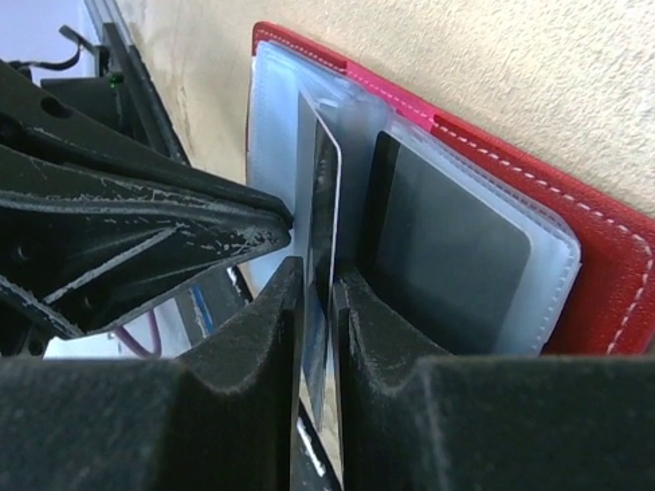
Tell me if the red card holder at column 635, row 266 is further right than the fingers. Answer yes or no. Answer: yes
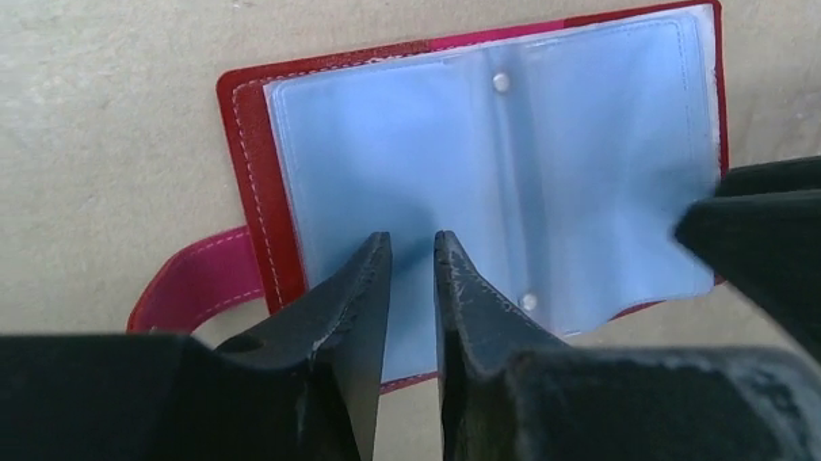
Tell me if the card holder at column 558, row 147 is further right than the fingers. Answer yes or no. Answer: yes
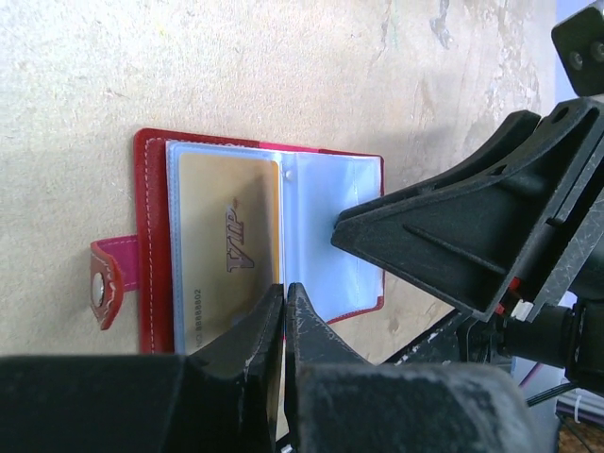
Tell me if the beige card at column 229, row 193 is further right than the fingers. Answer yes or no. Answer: no
